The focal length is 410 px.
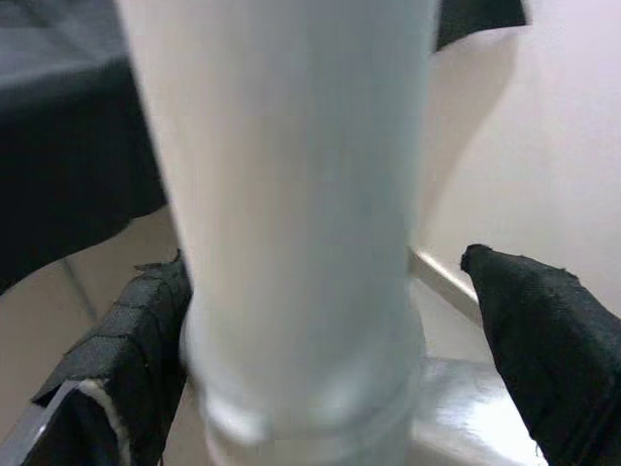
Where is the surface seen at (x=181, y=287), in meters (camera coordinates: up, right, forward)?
(-0.011, -0.025, 0.082)

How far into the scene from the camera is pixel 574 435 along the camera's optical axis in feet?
0.21

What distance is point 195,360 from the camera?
7.6cm

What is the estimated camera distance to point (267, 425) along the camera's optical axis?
0.216 feet

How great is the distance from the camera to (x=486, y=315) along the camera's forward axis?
0.09 m

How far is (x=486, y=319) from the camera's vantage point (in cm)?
9.4

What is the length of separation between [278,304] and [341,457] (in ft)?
0.09

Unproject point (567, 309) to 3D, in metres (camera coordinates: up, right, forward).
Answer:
(-0.013, 0.043, 0.067)

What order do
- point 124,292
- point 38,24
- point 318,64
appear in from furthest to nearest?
point 38,24, point 124,292, point 318,64

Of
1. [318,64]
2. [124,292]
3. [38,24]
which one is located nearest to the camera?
[318,64]

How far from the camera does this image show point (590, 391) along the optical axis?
0.200ft

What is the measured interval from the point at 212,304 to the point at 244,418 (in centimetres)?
2.0

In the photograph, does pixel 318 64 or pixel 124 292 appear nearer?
pixel 318 64

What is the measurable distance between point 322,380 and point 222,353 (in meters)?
0.02

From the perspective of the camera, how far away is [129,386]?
0.07 m

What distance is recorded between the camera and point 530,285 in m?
0.08

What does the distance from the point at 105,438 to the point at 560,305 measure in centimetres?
7.6

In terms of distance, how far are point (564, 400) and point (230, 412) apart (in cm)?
5.5

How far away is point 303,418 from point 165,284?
3.6 cm

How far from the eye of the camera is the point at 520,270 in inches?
3.21

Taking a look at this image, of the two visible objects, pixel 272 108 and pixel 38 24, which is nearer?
pixel 272 108

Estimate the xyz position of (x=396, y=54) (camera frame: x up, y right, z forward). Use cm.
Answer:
(2.4, 1.1, 5.4)

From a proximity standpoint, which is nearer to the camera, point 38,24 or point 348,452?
point 348,452
